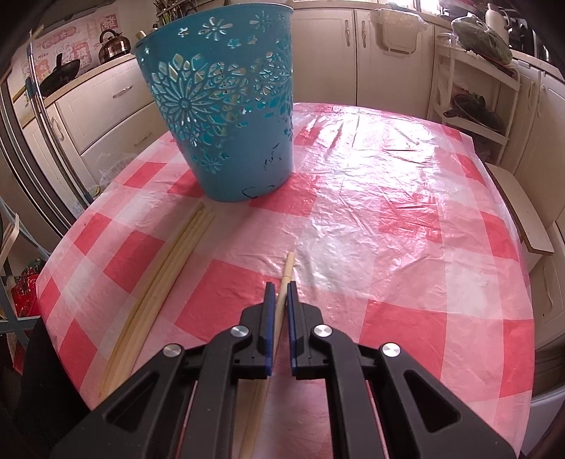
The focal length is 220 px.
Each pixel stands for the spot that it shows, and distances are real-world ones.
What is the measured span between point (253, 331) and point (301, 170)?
0.563 feet

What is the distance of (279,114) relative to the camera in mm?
147

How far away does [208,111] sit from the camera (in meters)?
0.119

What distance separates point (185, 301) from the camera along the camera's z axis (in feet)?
0.437

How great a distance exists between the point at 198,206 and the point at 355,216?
141mm

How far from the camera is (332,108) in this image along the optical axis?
12.68 inches

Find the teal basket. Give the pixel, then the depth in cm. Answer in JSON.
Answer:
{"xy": [226, 106], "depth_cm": 12.0}

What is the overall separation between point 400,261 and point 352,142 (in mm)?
169

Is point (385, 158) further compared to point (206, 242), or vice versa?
point (385, 158)

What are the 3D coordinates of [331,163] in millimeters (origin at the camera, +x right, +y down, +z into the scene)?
(51, -77, 214)

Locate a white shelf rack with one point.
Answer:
(473, 92)

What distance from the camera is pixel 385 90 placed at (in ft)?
2.558

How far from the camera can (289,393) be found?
91mm

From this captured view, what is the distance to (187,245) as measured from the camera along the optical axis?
0.165 meters

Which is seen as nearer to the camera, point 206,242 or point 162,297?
point 162,297

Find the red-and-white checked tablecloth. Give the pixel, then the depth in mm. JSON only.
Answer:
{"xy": [406, 226], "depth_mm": 151}

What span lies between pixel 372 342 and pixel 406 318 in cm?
2.6

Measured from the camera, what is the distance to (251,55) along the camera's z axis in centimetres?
9.8

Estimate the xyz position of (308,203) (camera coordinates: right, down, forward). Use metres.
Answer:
(0.022, -0.028, 0.181)
